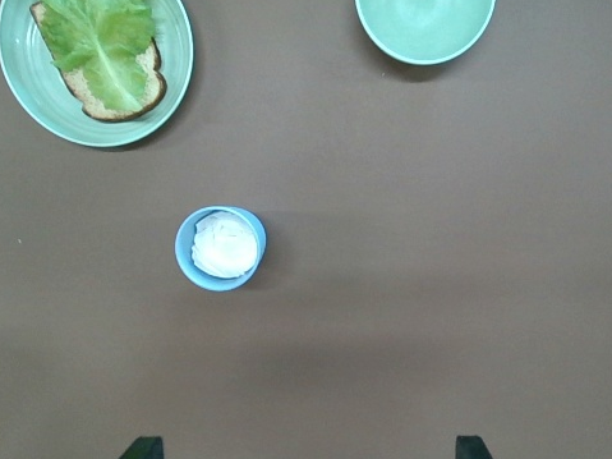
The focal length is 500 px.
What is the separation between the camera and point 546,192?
53.6 centimetres

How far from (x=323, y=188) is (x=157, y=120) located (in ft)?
0.620

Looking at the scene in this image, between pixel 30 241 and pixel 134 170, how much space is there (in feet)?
0.488

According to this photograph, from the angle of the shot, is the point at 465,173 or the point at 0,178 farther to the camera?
the point at 0,178

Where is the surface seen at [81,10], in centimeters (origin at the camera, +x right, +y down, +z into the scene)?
(-22.4, -21.8, 52.5)

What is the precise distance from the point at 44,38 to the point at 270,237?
0.308 m

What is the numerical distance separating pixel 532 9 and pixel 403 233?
0.272 meters

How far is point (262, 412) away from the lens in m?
0.588

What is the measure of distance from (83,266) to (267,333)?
22.4 cm

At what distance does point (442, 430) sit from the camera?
0.574 meters

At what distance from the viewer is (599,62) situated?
1.696 ft

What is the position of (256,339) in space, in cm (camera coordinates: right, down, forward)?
(-5.8, 12.9, 57.9)

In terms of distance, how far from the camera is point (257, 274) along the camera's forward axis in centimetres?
57.0

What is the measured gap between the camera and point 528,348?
0.555 metres

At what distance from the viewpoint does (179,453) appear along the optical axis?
23.70 inches

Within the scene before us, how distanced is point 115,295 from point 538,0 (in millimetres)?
568

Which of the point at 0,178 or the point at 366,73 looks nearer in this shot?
the point at 366,73

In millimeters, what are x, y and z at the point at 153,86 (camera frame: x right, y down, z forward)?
(-158, -149, 538)

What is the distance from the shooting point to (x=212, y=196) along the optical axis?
565mm

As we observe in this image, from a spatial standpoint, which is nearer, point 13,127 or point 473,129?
point 473,129

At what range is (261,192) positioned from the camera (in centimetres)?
56.0
